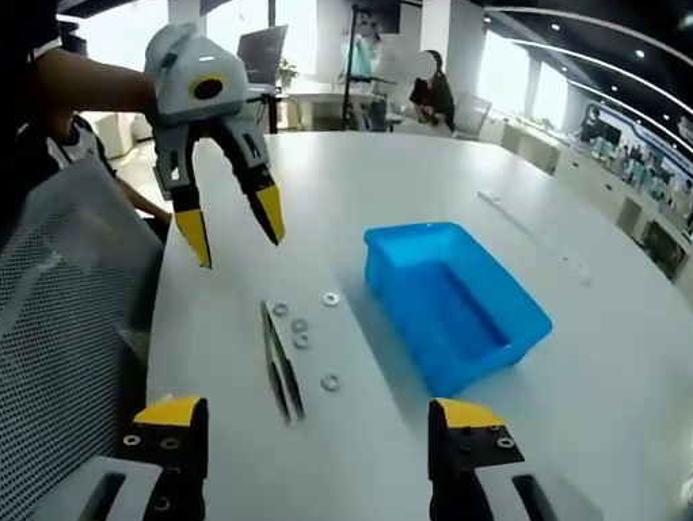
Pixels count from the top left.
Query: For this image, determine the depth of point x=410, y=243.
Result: 29.8 centimetres
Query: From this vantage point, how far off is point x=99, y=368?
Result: 15.6 centimetres
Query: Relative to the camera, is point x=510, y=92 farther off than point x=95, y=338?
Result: yes
